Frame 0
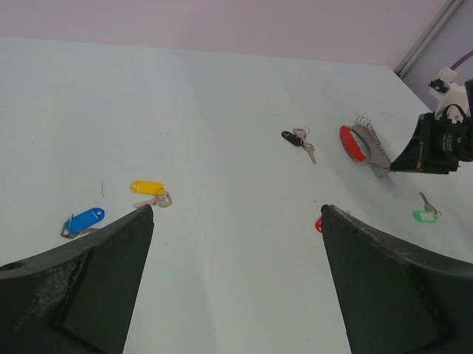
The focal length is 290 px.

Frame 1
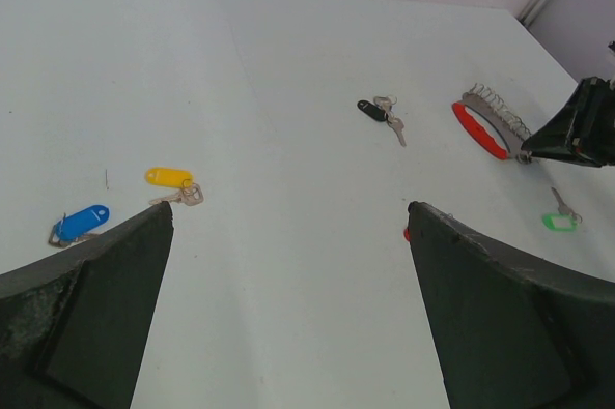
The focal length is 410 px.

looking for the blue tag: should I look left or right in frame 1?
Left
